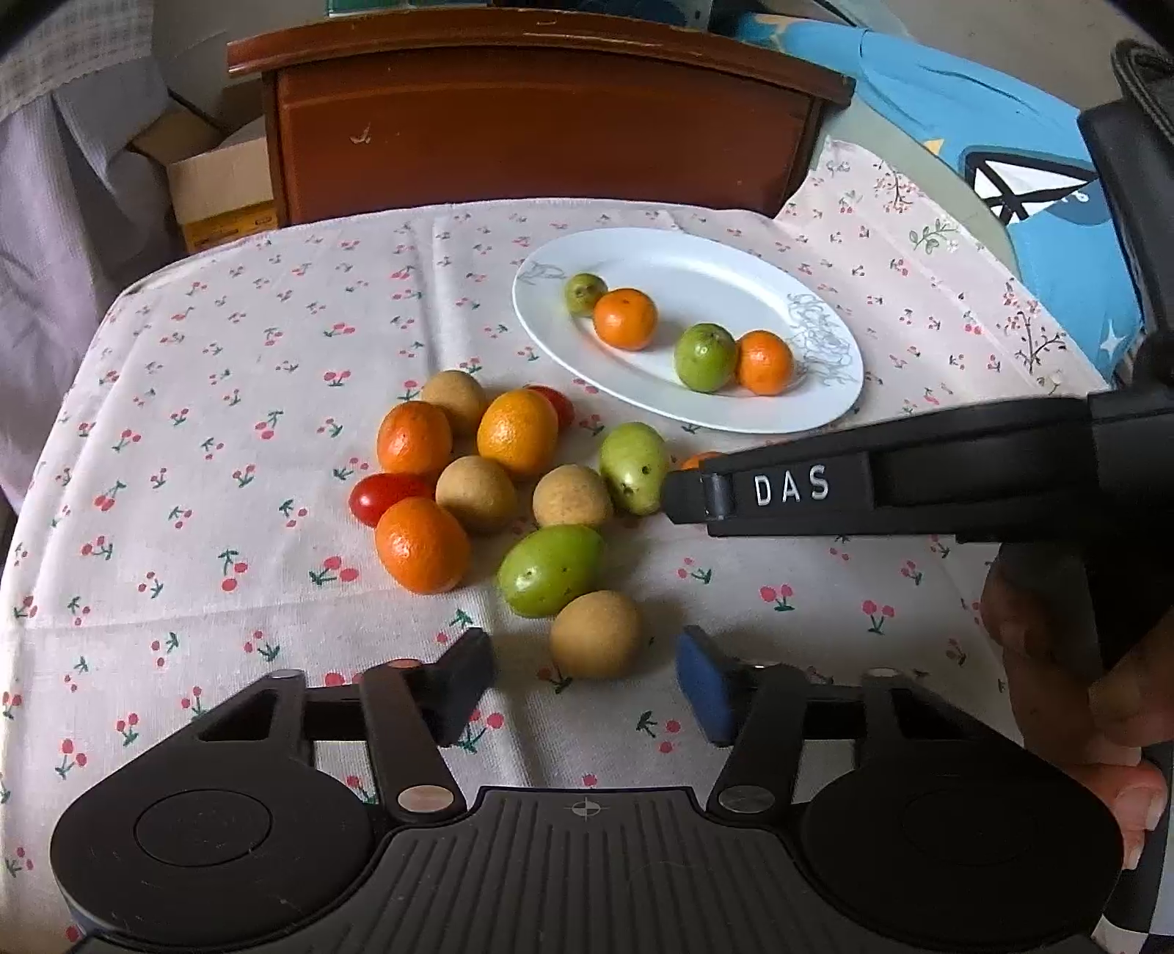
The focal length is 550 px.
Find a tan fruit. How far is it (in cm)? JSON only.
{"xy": [572, 494], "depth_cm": 18.4}
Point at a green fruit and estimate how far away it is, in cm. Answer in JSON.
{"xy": [552, 564], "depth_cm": 16.4}
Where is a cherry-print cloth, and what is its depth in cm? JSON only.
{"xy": [189, 548], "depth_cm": 17.0}
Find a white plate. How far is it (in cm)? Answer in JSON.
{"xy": [695, 279], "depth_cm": 33.3}
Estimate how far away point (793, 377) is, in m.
0.27
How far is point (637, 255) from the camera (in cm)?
33.5
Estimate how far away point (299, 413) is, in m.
0.22
